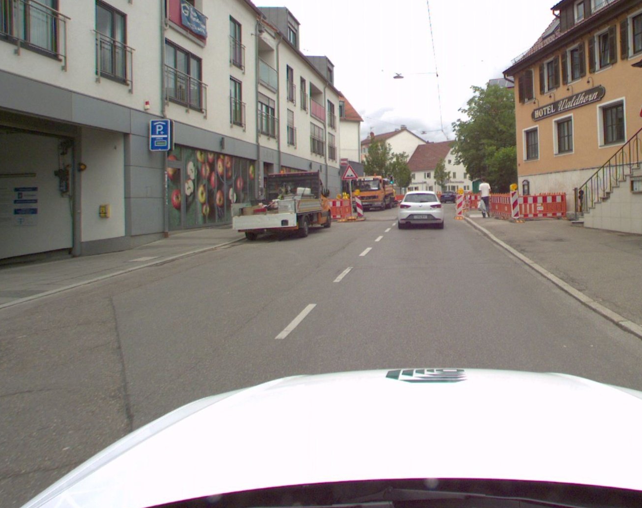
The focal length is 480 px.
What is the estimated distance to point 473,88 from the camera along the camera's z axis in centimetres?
3320

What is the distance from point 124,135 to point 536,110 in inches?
647

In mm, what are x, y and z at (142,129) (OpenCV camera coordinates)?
(-5494, -3992, 16408)

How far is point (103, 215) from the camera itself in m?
16.2

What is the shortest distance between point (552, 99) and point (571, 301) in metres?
15.8

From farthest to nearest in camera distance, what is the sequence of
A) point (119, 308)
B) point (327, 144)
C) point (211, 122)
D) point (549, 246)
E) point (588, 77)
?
point (327, 144)
point (211, 122)
point (588, 77)
point (549, 246)
point (119, 308)

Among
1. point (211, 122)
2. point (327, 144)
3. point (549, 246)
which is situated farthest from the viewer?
point (327, 144)

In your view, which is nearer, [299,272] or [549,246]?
[299,272]

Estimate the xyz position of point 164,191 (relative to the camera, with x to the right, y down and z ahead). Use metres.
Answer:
(-5.09, -2.19, 17.54)

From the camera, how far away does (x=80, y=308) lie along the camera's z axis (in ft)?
25.4

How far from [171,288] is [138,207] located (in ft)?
27.8

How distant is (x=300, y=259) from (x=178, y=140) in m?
9.64

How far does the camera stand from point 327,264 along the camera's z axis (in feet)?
32.5

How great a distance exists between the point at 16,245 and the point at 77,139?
3.73 meters

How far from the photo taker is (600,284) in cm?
666

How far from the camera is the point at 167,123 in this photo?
53.8 ft

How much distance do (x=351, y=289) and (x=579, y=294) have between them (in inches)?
131

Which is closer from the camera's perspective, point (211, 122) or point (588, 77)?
point (588, 77)

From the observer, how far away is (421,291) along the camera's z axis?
7084 millimetres

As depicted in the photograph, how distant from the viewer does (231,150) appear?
22.5m

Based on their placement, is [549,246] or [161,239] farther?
[161,239]

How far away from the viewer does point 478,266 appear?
353 inches

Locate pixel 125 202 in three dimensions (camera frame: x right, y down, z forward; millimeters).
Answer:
(-5735, -1658, 16043)
